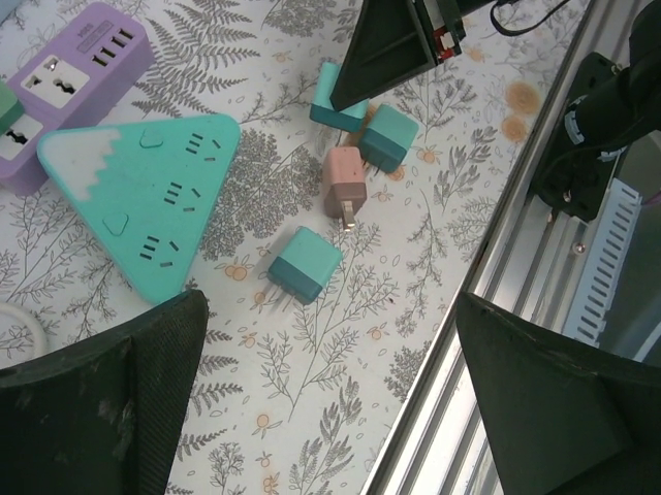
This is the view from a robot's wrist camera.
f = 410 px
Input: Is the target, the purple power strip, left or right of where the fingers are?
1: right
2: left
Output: 2
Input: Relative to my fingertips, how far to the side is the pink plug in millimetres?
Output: right: 9 mm
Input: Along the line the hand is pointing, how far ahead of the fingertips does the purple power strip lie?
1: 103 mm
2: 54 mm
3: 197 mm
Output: 3
